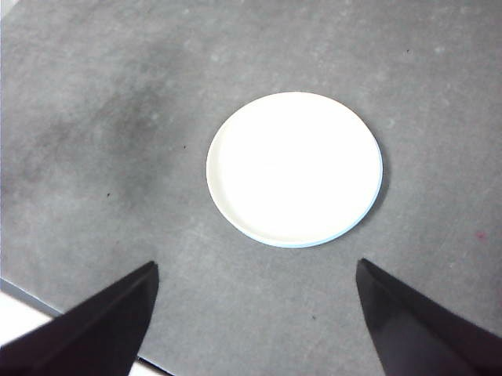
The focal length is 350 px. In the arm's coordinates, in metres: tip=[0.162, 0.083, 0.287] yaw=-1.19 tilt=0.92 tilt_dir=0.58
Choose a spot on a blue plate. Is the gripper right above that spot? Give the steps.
Blue plate: pixel (377, 188)
Going straight down, the gripper lands at: (324, 351)
Error right in the image ~ 0.075 m
Error up in the image ~ 0.162 m
Image right, in the arm's axes = (cos(yaw), sin(yaw)) = (cos(-1.19), sin(-1.19)) = (0.372, -0.928)
Image up, in the arm's axes = (-sin(yaw), cos(yaw)) = (0.928, 0.372)
Move = error right * image right + error up * image up = 0.075 * (0.372, -0.928) + 0.162 * (0.928, 0.372) = (0.178, -0.009) m
New position = tip + move = (0.162, 0.083) + (0.178, -0.009) = (0.340, 0.074) m
Distance to move = sqrt(0.178**2 + (-0.009)**2) = 0.178 m
Lined up (within 0.02 m)? 0.178 >= 0.02, so no
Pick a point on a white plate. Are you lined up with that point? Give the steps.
White plate: pixel (294, 168)
Going straight down, the gripper lands at: (324, 351)
Error right in the image ~ -0.017 m
Error up in the image ~ 0.207 m
Image right, in the arm's axes = (cos(yaw), sin(yaw)) = (cos(-1.19), sin(-1.19)) = (0.372, -0.928)
Image up, in the arm's axes = (-sin(yaw), cos(yaw)) = (0.928, 0.372)
Move = error right * image right + error up * image up = -0.017 * (0.372, -0.928) + 0.207 * (0.928, 0.372) = (0.186, 0.093) m
New position = tip + move = (0.162, 0.083) + (0.186, 0.093) = (0.348, 0.176) m
Distance to move = sqrt(0.186**2 + 0.093**2) = 0.208 m
Lined up (within 0.02 m)? 0.208 >= 0.02, so no
